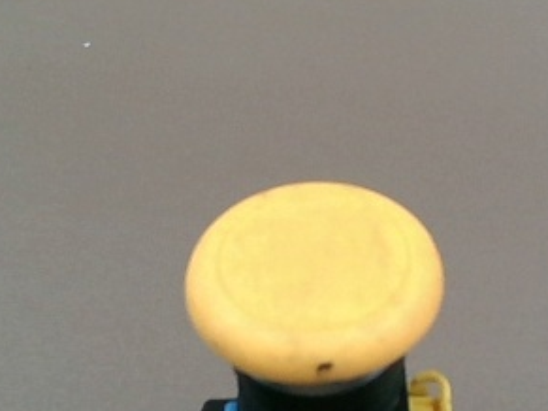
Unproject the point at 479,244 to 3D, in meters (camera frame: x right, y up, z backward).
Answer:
(0.063, -0.012, -0.219)

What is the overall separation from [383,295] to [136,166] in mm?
162

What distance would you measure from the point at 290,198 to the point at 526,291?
118mm

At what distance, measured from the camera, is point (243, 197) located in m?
0.24

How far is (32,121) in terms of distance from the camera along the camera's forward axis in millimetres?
266

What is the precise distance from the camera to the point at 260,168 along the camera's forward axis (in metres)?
0.25

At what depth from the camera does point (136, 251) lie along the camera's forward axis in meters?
0.22

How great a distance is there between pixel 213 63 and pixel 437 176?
10.3 centimetres

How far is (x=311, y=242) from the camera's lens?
4.21 inches

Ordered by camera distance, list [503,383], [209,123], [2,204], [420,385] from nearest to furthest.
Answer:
[420,385]
[503,383]
[2,204]
[209,123]

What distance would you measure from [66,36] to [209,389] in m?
0.18

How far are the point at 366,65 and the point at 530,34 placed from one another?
0.250 ft

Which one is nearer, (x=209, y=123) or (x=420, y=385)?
(x=420, y=385)

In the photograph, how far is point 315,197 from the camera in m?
0.11

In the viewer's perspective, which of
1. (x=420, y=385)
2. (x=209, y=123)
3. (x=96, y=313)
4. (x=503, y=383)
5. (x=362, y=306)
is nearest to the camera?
(x=362, y=306)

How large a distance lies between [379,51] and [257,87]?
0.178ft

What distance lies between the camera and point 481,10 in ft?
1.04

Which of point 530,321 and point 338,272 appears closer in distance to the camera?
point 338,272

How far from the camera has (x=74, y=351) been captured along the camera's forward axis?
0.20 metres

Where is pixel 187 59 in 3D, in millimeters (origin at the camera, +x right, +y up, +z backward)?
(-33, 57, -292)

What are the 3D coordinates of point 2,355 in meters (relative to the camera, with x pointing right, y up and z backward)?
(-0.068, -0.038, -0.196)

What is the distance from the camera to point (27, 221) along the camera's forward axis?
231mm

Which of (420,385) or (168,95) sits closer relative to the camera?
(420,385)
